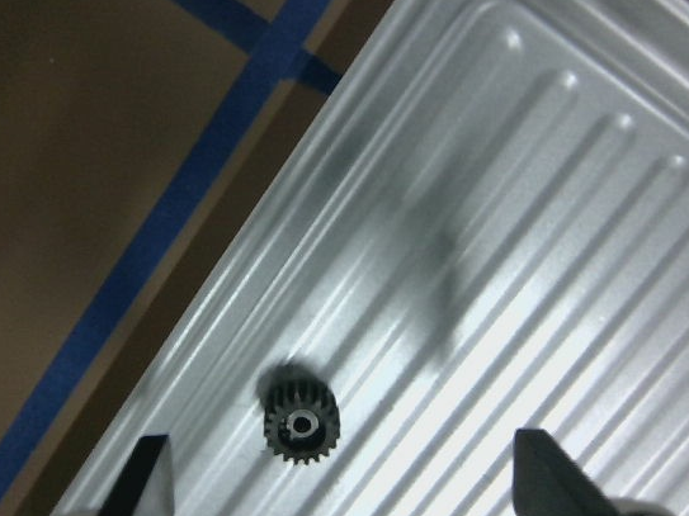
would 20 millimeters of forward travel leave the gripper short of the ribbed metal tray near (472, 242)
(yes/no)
no

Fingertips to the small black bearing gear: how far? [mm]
13

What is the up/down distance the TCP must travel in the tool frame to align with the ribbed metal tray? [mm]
57 up

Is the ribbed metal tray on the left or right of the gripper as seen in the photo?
right

